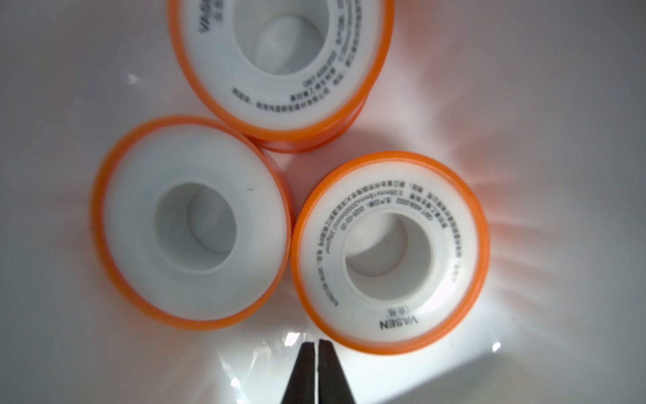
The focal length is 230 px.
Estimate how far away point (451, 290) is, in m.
0.084
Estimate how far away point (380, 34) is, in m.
0.071
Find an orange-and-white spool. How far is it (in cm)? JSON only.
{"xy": [281, 63], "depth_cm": 9.3}
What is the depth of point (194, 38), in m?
0.072
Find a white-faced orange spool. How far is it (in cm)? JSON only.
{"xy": [196, 270], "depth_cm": 8.6}
